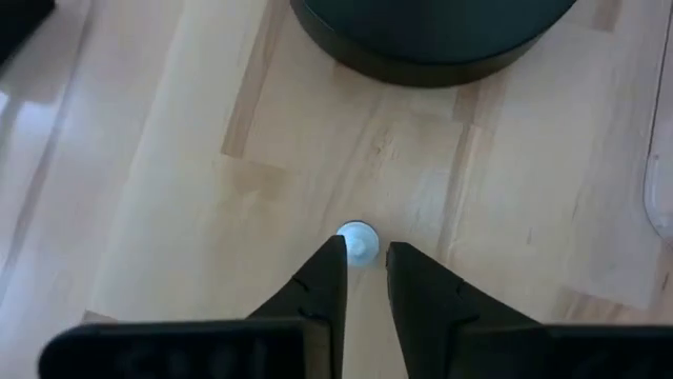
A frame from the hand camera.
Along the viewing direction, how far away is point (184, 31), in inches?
I'd say 7.0 inches.
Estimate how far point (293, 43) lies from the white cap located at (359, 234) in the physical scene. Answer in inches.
approx 4.0 inches
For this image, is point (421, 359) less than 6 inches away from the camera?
Yes.
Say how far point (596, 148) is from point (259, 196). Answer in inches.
Close to 6.6 inches.
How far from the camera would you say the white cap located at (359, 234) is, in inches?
It's 6.3 inches away.
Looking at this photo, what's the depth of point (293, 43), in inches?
Depth: 6.9 inches.
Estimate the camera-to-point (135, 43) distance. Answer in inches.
I'd say 7.0 inches.
